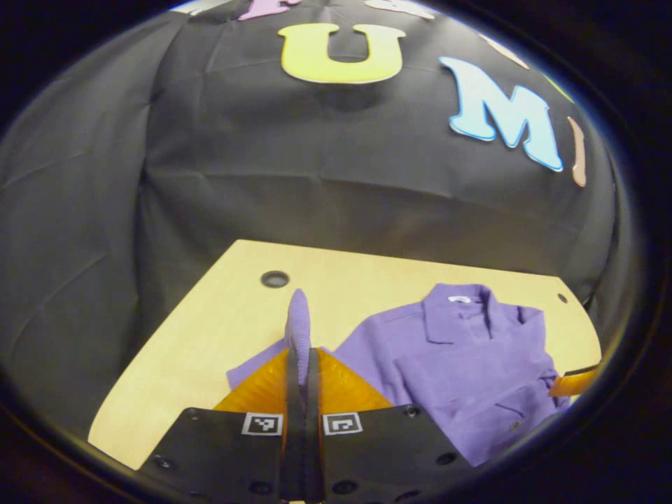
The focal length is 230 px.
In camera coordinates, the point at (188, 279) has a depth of 743 mm.
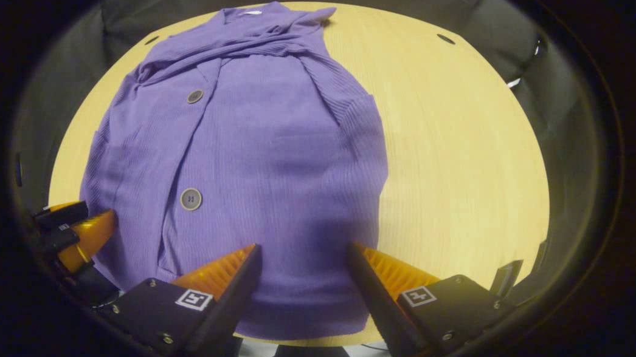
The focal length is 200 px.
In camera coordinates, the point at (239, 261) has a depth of 112 mm.
